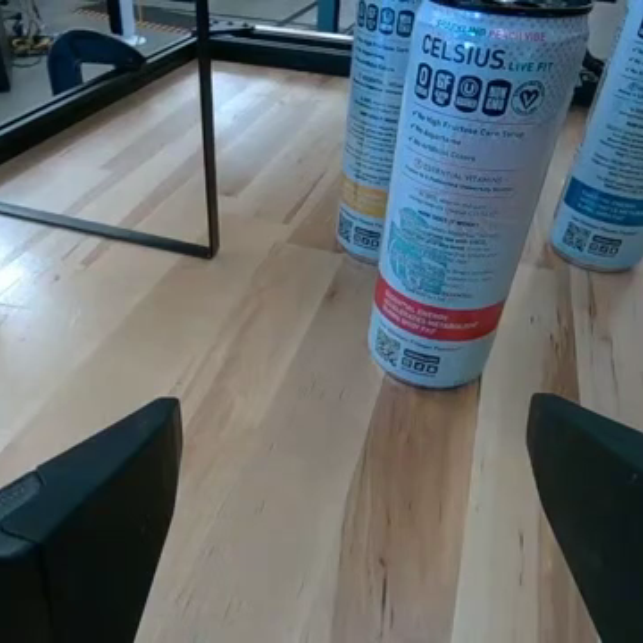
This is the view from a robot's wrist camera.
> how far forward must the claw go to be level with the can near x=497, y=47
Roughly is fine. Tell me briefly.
Estimated 93 mm.
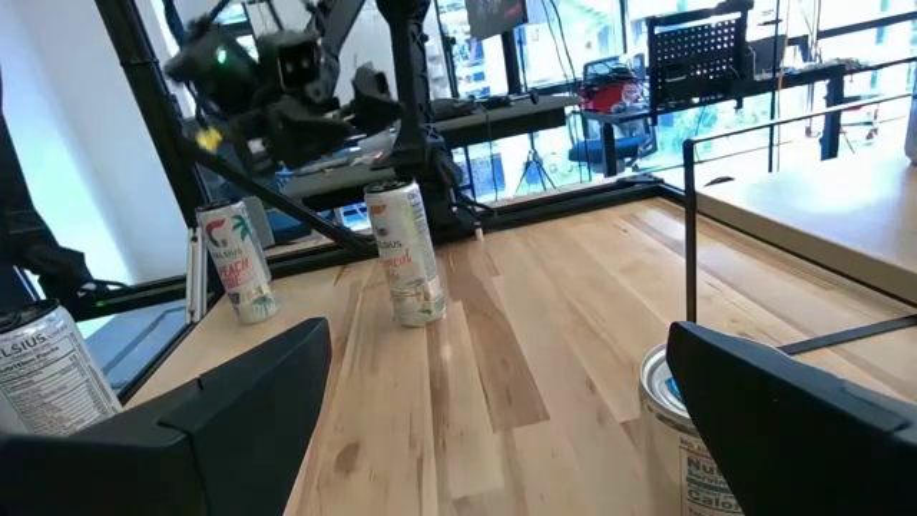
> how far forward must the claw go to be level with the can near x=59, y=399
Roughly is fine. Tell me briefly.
Estimated 144 mm.
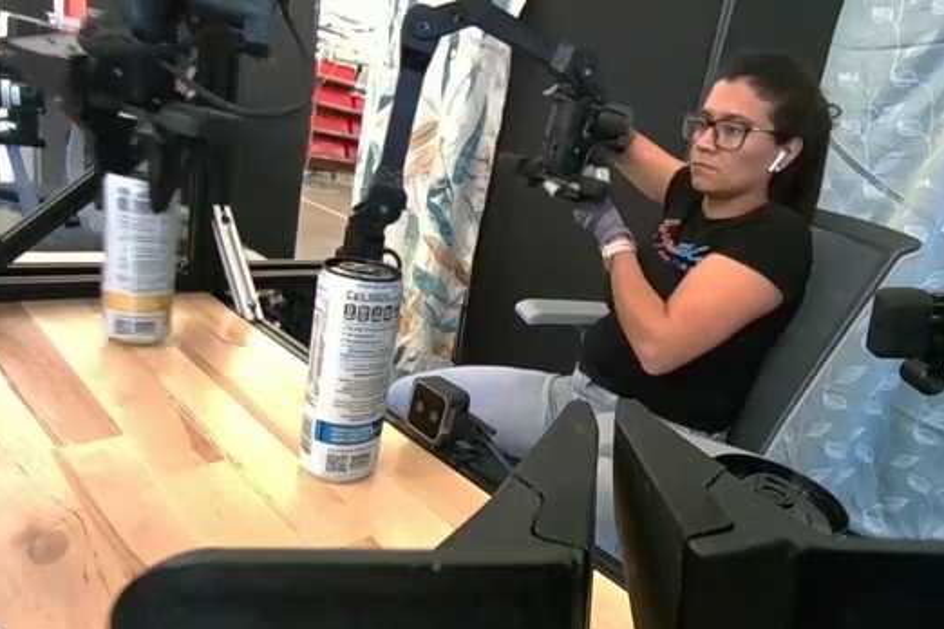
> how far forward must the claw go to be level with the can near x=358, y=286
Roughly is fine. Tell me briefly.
Estimated 283 mm.
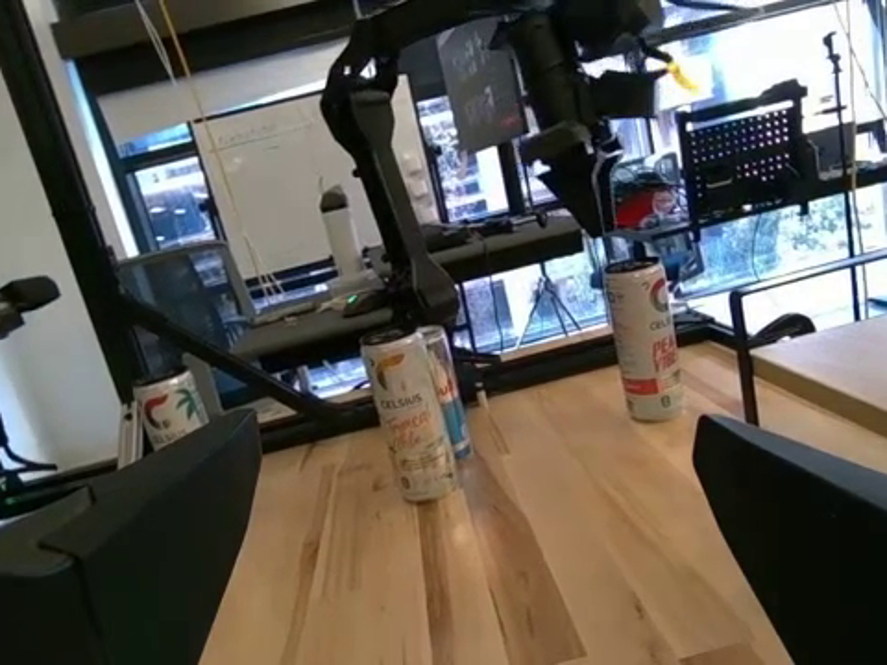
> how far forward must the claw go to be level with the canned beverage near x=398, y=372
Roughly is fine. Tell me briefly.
Estimated 379 mm.
